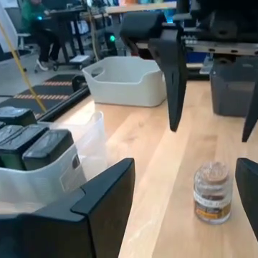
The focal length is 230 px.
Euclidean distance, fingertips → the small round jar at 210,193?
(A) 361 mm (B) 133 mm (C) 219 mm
B
